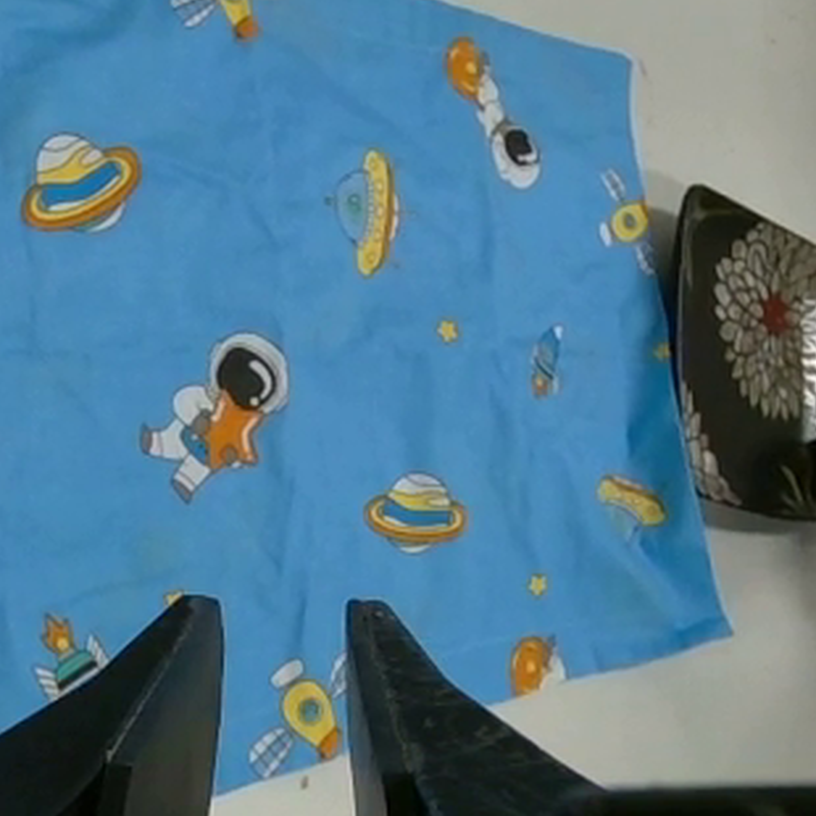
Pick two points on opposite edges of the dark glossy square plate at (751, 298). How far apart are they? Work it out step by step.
Actual size ≈ 19.3 cm
Edges: (748, 508), (752, 211)
Size in the image = √((752 - 748)² + (508 - 211)²) = 297 px
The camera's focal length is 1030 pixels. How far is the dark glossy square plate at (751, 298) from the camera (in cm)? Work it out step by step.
Depth = focal length × actual size / size in the image = 1030 × 19.3 / 297 = 66.9 cm
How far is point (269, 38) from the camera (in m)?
0.453
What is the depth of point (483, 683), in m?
0.512
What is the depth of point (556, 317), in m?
0.562
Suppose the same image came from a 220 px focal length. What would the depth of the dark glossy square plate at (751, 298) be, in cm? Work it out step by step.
Depth = focal length × actual size / size in the image = 220 × 19.3 / 297 = 14.3 cm
